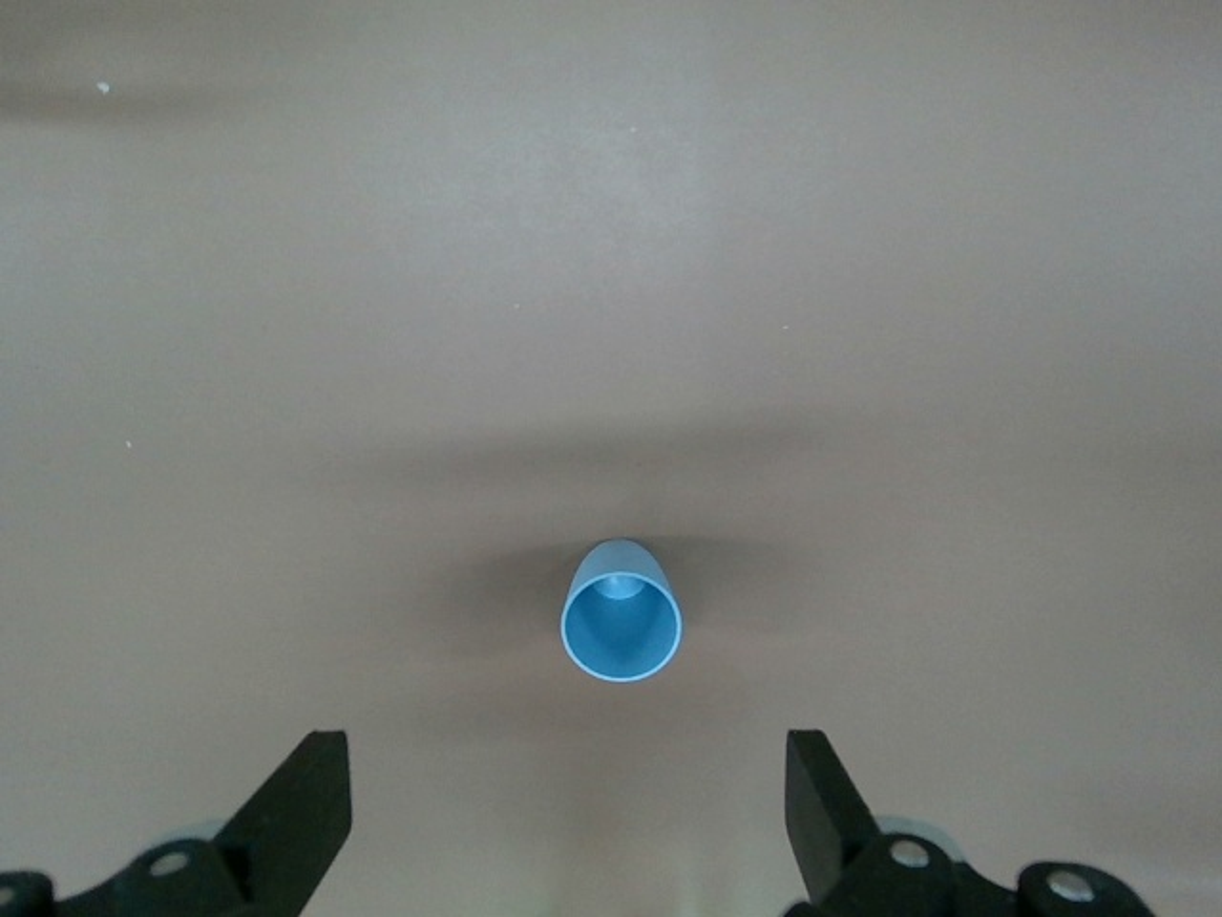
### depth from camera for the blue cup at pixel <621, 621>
~56.8 centimetres

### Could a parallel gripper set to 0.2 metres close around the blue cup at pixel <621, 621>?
yes

